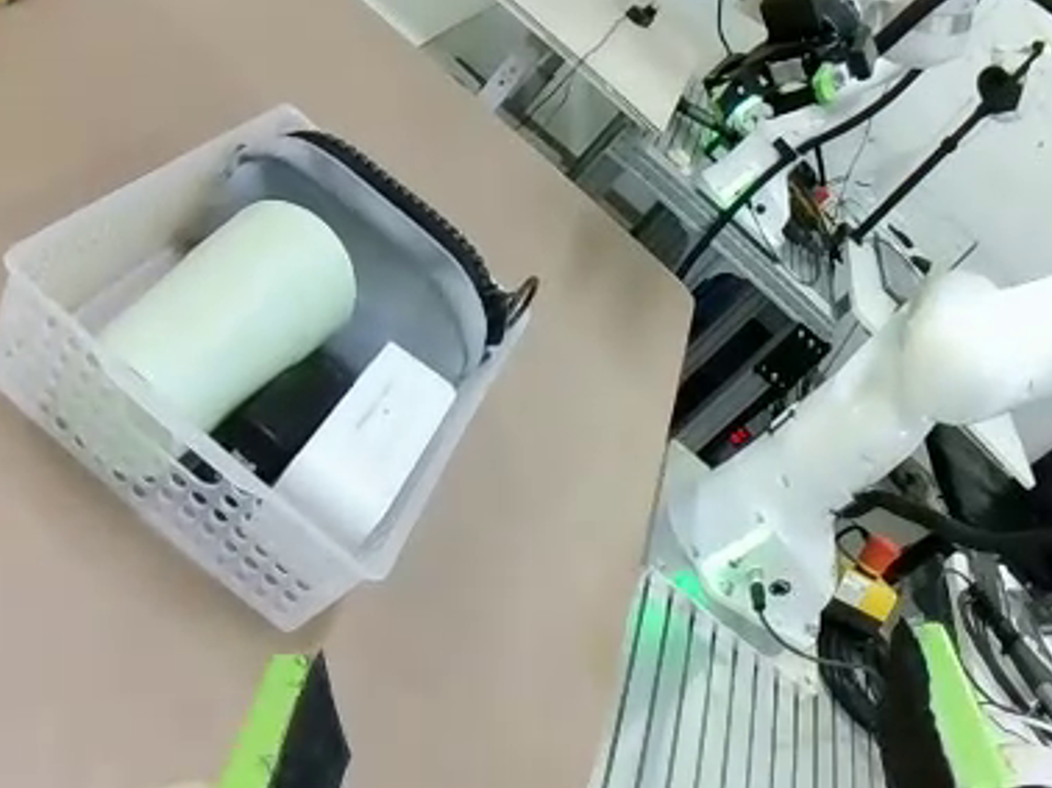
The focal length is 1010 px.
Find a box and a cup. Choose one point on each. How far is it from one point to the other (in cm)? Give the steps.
Box: at (360, 446), depth ≈ 46.5 cm
Cup: at (229, 316), depth ≈ 46.4 cm
Gap in the image plane ≈ 8.8 cm
Depth gap = 46.5 - 46.4 = 0.1 cm
Straight-line distance = sqrt(gap in the image plane^2 + depth gap^2) = sqrt(8.8^2 + 0.1^2) = 8.8 cm
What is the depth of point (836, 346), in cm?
190.3
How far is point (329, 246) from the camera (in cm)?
52.1
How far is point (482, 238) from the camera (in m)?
0.849
